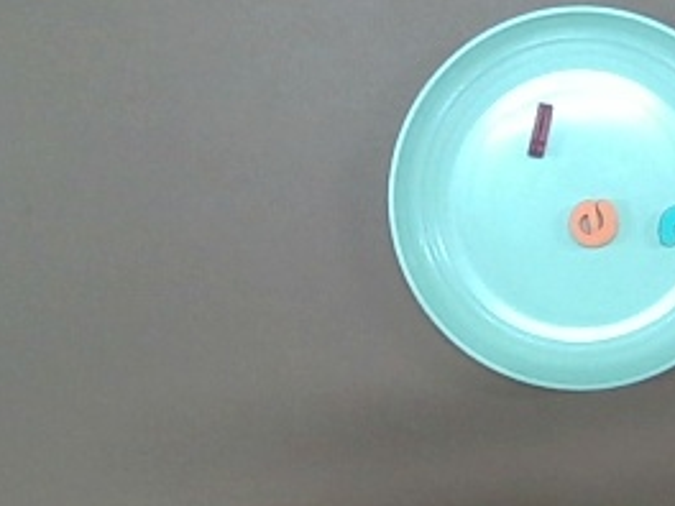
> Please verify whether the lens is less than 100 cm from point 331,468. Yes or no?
Yes.
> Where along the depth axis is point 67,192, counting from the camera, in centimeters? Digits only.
57.7
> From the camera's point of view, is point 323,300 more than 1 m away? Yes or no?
No.
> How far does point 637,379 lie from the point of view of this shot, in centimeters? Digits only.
49.6
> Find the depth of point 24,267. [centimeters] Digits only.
58.6
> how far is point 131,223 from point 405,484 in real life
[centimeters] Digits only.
20.8
